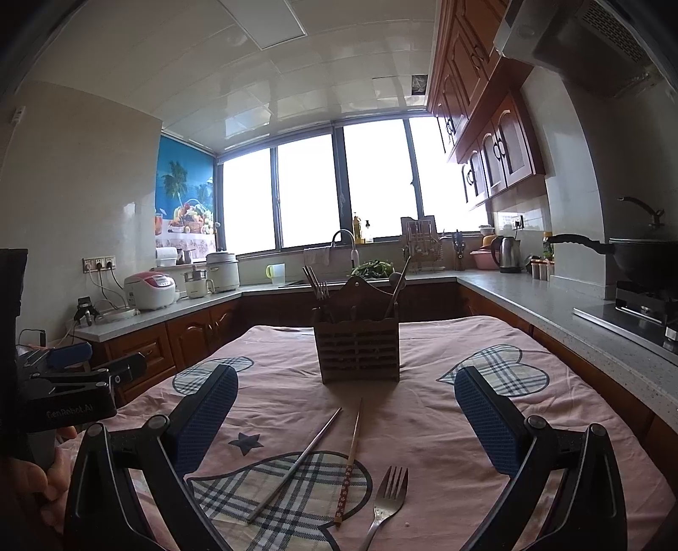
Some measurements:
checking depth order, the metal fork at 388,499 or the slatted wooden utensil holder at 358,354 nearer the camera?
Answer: the metal fork
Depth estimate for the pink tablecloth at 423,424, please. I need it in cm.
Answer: roughly 29.9 centimetres
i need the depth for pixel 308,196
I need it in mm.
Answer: roughly 2344 millimetres
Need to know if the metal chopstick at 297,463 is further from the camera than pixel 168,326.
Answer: nope
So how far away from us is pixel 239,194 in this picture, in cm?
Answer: roughly 246.7 centimetres
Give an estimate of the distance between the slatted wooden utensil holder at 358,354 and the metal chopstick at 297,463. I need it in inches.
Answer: roughly 9.0 inches
